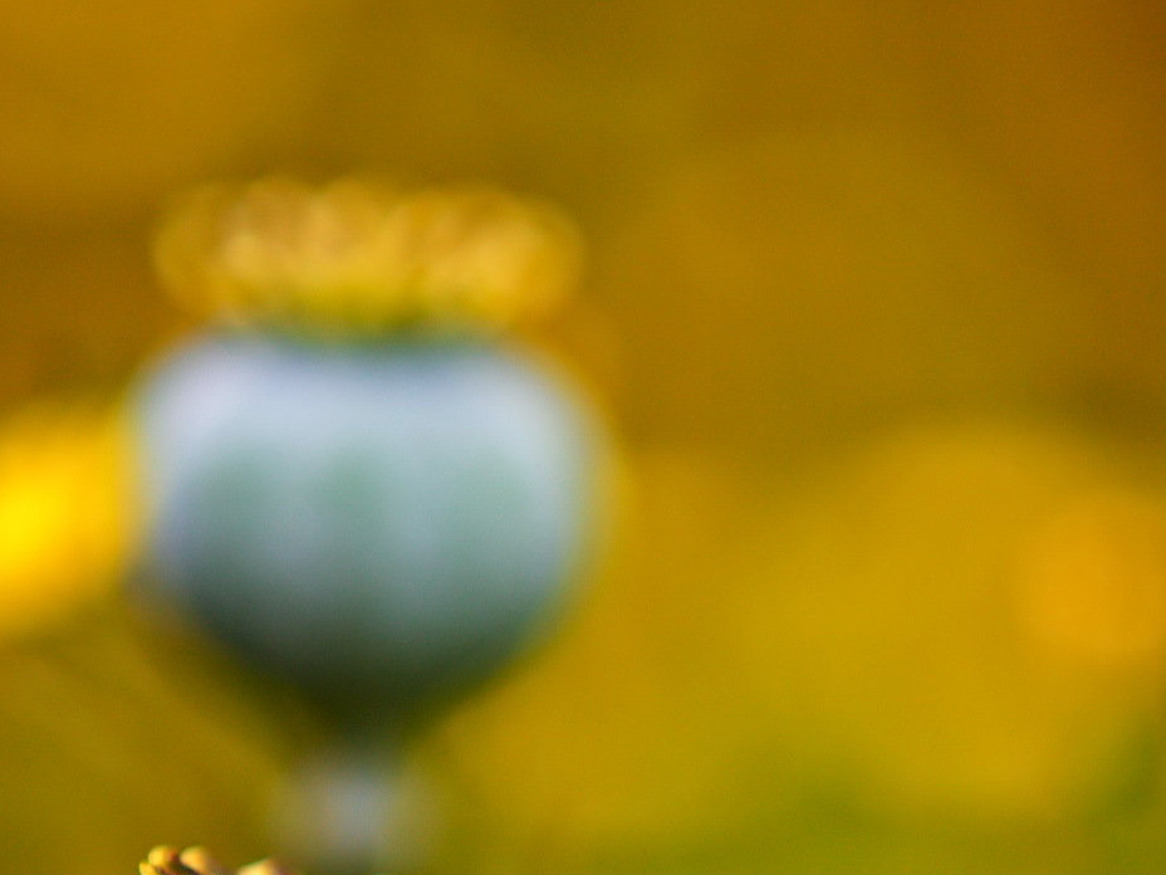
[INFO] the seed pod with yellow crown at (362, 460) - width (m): 0.041
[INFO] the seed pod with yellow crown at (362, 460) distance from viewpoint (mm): 427
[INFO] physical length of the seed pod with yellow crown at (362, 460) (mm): 60
